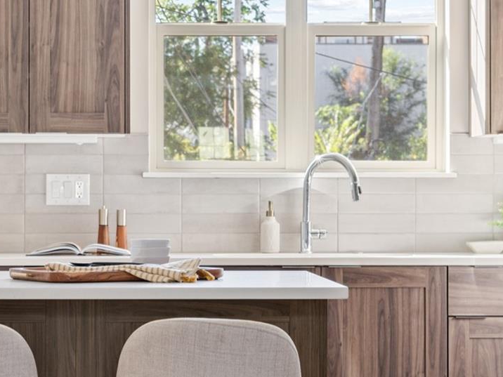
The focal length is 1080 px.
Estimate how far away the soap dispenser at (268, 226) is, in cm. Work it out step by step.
Edge pixels: (270, 200), (269, 253)
Actual size: about 22.8 cm
Size in the image = sqrt((270 - 269)^2 + (253 - 200)^2) = 53 px
Distance from the camera = focal length * actual size / size in the image = 1080 * 22.8 / 53 = 464.6 cm
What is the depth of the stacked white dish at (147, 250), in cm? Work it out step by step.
Edge pixels: (129, 251), (170, 251)
Actual size: about 11.8 cm
Size in the image = 170 - 129 = 41 px
Distance from the camera = focal length * actual size / size in the image = 1080 * 11.8 / 41 = 310.8 cm
